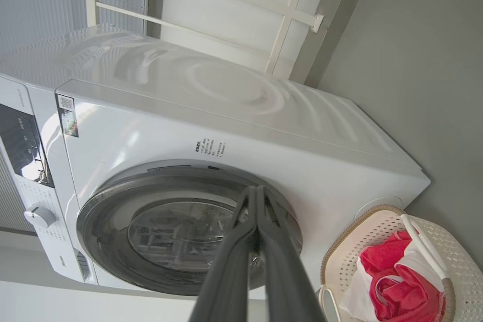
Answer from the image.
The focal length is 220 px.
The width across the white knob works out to 5.9 cm.
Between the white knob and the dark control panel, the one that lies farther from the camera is the white knob.
